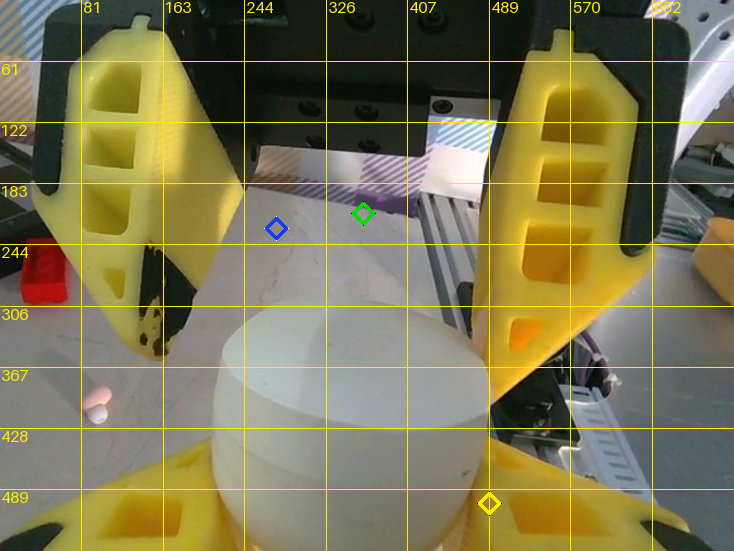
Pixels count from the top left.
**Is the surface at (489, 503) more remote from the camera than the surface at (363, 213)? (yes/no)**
no

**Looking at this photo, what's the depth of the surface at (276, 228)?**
57.8 cm

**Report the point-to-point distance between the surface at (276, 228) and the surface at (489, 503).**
53.4 cm

